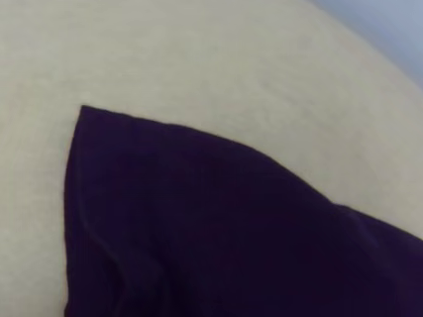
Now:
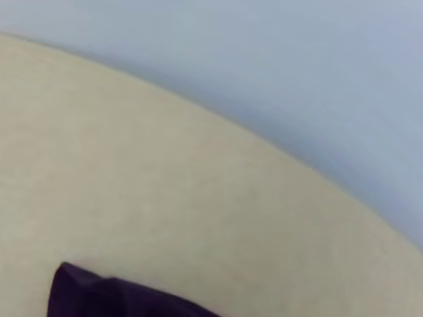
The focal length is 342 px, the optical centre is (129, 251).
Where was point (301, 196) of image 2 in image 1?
[354, 54]
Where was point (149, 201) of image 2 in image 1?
[193, 27]
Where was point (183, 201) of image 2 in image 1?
[233, 32]
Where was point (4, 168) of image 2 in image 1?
[16, 1]
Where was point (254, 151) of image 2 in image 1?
[298, 5]
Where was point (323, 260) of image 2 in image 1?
[389, 119]
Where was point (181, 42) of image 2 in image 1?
out of view
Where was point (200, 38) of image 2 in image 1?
out of view
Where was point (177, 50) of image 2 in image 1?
out of view
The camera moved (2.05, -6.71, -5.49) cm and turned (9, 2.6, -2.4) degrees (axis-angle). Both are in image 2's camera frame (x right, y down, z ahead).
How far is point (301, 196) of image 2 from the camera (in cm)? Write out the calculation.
Match in image 1: (354, 54)
Lens distortion: too large to triangulate
Estimated depth ≈ 28.0 cm
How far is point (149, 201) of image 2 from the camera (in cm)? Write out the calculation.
Match in image 1: (193, 27)
Lens distortion: too large to triangulate
Estimated depth ≈ 24.4 cm
